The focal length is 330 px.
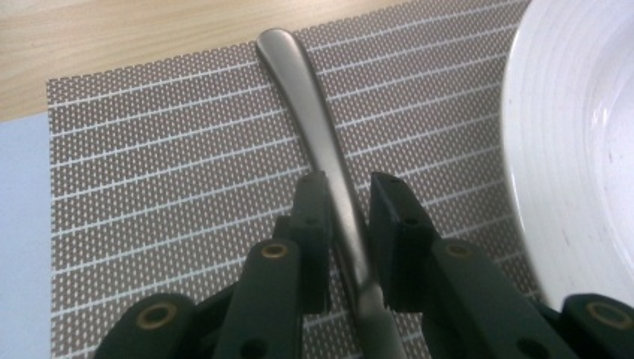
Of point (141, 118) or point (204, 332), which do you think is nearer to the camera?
point (204, 332)

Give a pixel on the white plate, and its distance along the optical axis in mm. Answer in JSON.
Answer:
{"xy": [576, 141], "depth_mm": 92}

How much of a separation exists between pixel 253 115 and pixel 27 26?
0.14 meters

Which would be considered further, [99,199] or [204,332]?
[99,199]

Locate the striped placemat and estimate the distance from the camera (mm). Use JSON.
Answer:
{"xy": [165, 180], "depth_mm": 114}

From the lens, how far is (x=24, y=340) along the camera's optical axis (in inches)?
3.79

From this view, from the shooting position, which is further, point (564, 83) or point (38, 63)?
point (38, 63)

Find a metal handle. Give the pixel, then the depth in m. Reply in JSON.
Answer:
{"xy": [314, 127], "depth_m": 0.117}

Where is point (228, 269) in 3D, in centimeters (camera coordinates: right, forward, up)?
(-2.9, 10.4, -2.9)

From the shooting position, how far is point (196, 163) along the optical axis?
116mm

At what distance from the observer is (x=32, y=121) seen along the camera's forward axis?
0.12 meters

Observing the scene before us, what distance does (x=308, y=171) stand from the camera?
0.12m

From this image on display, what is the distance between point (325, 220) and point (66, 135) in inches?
4.20

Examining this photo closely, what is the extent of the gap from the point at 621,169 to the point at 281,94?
0.12 m

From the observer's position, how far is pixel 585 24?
0.335ft

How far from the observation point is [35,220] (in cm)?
10.8

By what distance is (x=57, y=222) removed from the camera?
108 mm

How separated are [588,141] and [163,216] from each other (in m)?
0.14

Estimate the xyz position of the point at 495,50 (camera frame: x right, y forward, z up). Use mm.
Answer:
(75, 135, 54)

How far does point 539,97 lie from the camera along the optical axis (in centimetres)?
9.1
